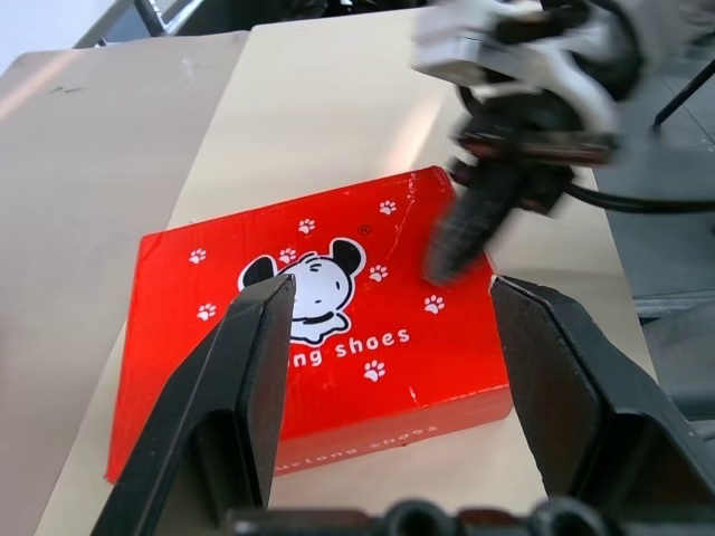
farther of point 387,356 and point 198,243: Point 198,243
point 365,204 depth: 279 millimeters
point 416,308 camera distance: 230 millimeters
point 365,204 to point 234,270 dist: 91 millimeters
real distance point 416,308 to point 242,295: 156 millimeters
